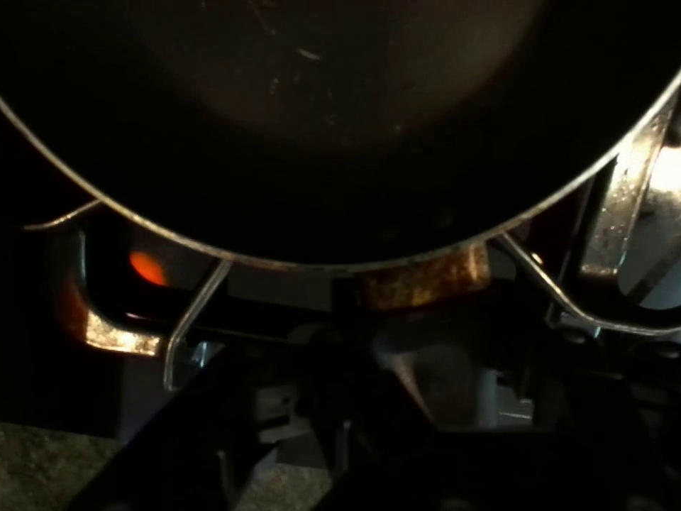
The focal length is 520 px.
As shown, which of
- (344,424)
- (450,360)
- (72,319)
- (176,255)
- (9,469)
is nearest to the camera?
(344,424)

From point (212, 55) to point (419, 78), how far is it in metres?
0.069

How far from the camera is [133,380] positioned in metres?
0.261

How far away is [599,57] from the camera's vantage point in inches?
6.10

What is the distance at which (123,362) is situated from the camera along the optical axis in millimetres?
258

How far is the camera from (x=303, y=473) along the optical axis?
280mm

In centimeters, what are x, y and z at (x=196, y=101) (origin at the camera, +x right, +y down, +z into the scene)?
(-4.8, -5.2, 17.3)

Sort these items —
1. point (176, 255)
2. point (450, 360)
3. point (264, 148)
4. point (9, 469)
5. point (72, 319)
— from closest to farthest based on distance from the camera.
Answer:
1. point (450, 360)
2. point (264, 148)
3. point (72, 319)
4. point (176, 255)
5. point (9, 469)

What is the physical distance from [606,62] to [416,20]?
2.31 inches

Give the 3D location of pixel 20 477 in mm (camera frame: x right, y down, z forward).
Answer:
(-177, 123, 281)

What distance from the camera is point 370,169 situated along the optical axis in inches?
7.00

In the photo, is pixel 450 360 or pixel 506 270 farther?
pixel 506 270

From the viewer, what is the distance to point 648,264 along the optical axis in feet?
0.814

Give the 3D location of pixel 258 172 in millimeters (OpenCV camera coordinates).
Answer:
(-28, -28, 175)

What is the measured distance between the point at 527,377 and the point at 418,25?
0.115 metres

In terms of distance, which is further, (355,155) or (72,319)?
(72,319)

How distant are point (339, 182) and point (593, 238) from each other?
0.109 meters

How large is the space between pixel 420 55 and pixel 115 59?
97mm

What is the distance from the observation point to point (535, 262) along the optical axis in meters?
0.188

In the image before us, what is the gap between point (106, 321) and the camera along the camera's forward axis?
0.729ft

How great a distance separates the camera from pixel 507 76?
0.174 meters

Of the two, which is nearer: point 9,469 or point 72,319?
point 72,319

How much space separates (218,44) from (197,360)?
0.128 metres
